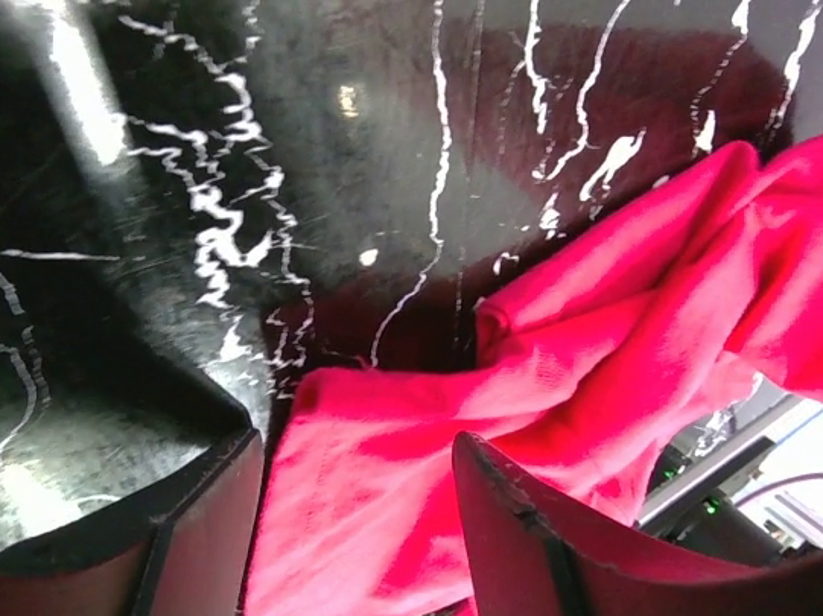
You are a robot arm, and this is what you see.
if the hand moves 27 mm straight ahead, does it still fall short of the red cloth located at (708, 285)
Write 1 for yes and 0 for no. 1
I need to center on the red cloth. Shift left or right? Right, I think.
